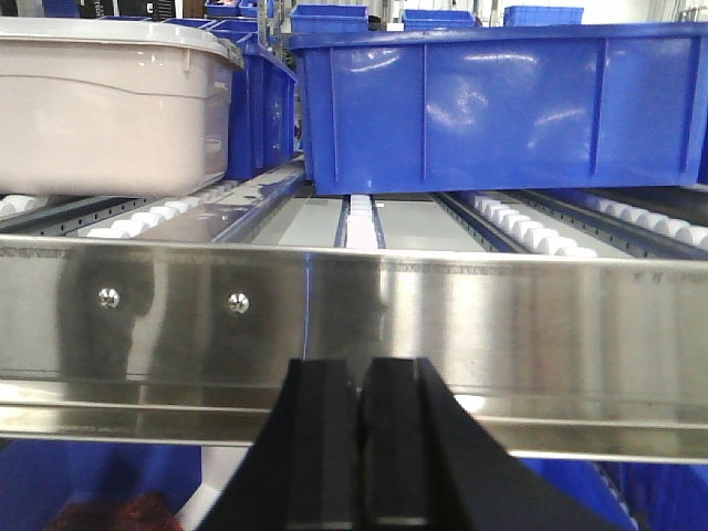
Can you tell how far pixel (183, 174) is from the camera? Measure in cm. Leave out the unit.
50.6

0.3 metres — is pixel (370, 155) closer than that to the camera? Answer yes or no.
no

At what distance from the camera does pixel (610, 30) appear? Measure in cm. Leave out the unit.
55.8

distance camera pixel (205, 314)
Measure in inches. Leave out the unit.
9.3

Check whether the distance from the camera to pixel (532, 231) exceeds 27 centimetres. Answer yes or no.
yes

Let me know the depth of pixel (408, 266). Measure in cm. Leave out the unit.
23.4

